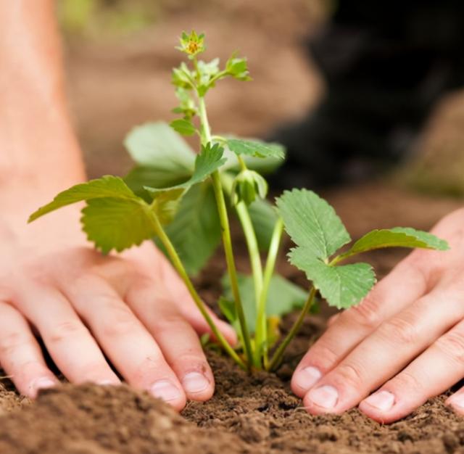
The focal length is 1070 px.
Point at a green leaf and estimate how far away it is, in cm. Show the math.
Pixel: (112, 212)
Edge pixels: (39, 209), (165, 219)
Apparent size = √((165 - 39)² + (219 - 209)²) = 126 px
Real size ≈ 6.1 cm
Depth = focal length · real size / apparent size = 1070 · 6.1 / 126 = 51.8 cm
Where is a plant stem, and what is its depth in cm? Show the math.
Pixel: (226, 237)
Edge pixels: (200, 98), (250, 363)
Apparent size = √((250 - 200)² + (363 - 98)²) = 270 px
Real size ≈ 12.3 cm
Depth = focal length · real size / apparent size = 1070 · 12.3 / 270 = 48.7 cm
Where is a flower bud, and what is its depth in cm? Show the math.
Pixel: (249, 187)
Edge pixels: (232, 196), (264, 178)
Apparent size = √((264 - 232)² + (196 - 178)²) = 37 px
Real size ≈ 1.6 cm
Depth = focal length · real size / apparent size = 1070 · 1.6 / 37 = 46.3 cm
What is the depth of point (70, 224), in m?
0.597
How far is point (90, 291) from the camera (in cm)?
54.0
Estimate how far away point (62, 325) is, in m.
0.523
